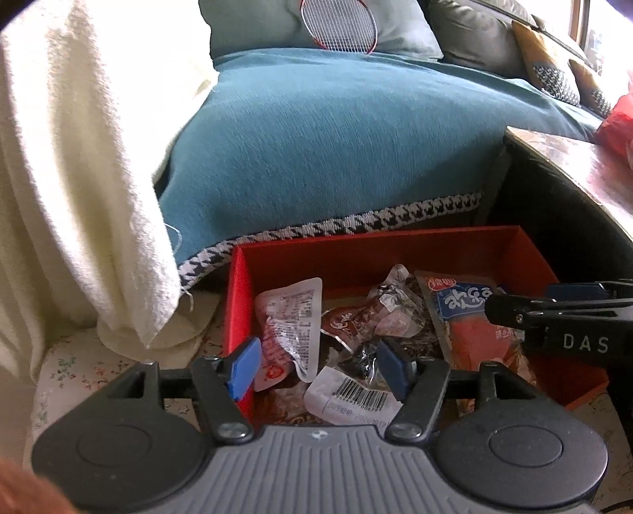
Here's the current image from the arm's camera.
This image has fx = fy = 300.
[request] Give the pixel coordinates of a teal sofa cover.
[reply] (336, 138)
[request] Which is farther away in this picture, pixel (542, 191) or pixel (84, 201)?
[reply] Pixel (542, 191).
[request] pale printed pouch visible? Write 1 for yes and 0 for no.
[reply] 1
